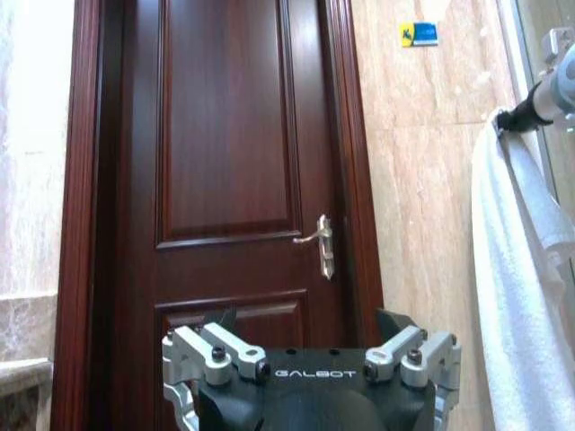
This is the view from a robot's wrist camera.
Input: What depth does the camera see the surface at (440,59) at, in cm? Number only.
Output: 93.0
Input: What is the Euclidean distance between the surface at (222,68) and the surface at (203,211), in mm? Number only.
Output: 385
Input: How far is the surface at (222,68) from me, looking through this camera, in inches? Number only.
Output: 39.4
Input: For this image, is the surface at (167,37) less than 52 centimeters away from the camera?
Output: no
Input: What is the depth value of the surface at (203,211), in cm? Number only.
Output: 90.7
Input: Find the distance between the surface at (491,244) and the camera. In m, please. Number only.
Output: 0.728
